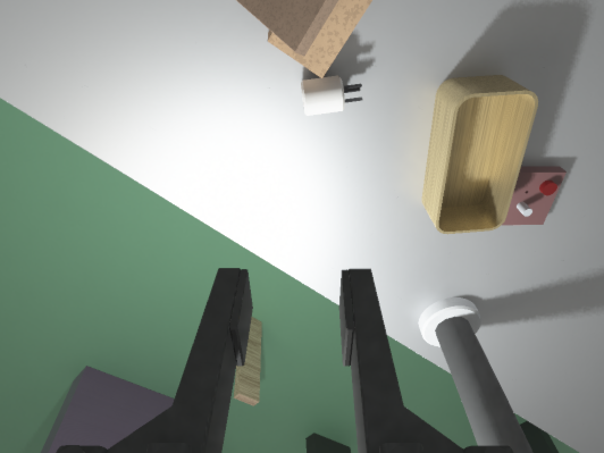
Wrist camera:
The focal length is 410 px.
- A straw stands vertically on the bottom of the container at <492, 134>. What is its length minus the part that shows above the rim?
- 2 inches
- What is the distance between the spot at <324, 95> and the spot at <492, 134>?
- 8 inches
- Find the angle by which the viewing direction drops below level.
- 55 degrees
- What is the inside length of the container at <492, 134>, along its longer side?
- 6 inches
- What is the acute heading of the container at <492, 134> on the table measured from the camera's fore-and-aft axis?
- 1 degree
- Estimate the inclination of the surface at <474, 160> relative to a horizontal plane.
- 0 degrees
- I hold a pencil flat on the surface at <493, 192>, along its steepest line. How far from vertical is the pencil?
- 0 degrees
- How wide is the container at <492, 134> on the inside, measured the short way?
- 3 inches
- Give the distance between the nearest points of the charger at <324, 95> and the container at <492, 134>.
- 3 inches
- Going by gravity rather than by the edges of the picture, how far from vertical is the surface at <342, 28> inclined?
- 90 degrees
